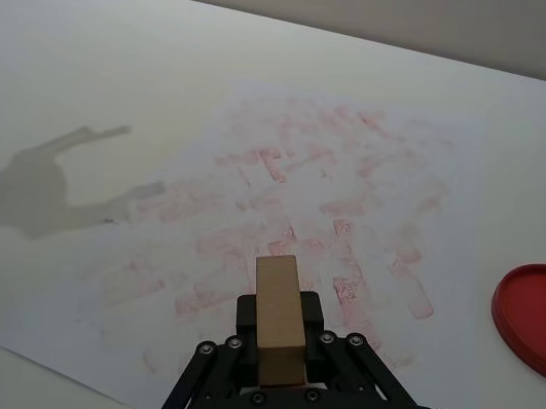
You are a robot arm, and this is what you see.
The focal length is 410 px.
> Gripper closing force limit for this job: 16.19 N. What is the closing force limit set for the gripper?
16.19 N
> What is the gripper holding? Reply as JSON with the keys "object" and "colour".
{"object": "rectangular block", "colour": "light brown"}
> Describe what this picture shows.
A black gripper holds a light brown block over a white sheet covered in faint red smudges, with a round red object at the right edge and a shadow on the left.
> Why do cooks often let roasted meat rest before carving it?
Resting helps the meat hold on to its juices when it is cut.
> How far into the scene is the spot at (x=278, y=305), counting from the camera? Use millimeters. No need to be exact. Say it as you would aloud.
One hundred fifty-three millimetres
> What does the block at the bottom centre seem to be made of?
Wood, or something wood-coloured
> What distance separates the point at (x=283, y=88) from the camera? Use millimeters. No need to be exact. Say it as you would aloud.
Three hundred sixty millimetres
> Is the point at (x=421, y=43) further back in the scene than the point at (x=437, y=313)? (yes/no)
Yes
